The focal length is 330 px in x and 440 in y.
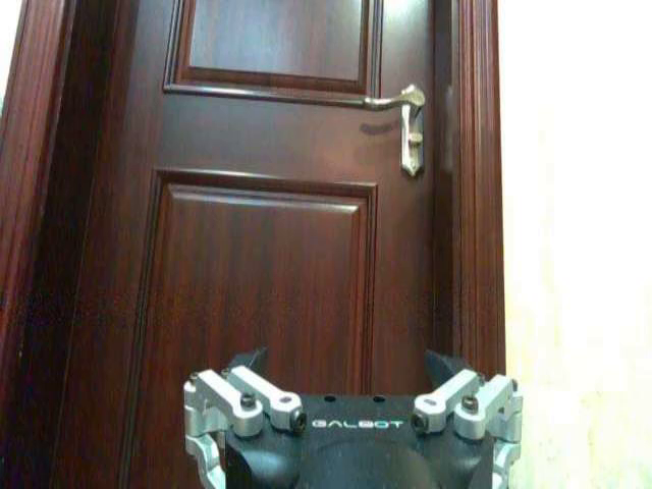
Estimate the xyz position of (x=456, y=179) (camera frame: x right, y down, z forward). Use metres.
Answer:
(0.202, -0.082, 0.540)

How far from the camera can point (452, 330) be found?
1.692 feet

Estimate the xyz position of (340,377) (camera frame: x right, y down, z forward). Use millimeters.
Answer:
(15, 172, 588)

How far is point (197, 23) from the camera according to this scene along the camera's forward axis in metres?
0.67

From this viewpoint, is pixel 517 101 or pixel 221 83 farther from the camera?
pixel 221 83

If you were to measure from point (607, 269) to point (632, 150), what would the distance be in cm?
16.2

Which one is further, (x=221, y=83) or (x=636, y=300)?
(x=221, y=83)

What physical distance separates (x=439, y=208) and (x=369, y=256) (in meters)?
0.14

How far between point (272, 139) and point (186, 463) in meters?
0.46

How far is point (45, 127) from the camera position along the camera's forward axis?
52.0 cm

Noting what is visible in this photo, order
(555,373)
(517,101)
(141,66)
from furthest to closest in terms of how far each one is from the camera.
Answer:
(141,66) > (517,101) > (555,373)

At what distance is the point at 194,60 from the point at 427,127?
18.36 inches

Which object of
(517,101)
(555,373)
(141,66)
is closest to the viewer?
(555,373)

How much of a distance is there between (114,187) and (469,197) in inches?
24.52

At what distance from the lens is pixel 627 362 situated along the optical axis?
1.641ft

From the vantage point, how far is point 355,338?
0.60 metres

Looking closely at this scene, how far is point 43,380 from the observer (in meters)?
0.53

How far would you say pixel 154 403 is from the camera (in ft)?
1.88

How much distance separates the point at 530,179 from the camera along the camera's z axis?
539mm

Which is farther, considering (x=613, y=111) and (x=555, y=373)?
(x=613, y=111)

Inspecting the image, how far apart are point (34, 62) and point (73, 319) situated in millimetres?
320

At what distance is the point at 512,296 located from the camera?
0.51 metres

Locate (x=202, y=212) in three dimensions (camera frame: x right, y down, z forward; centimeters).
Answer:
(-24.0, -4.9, 61.6)
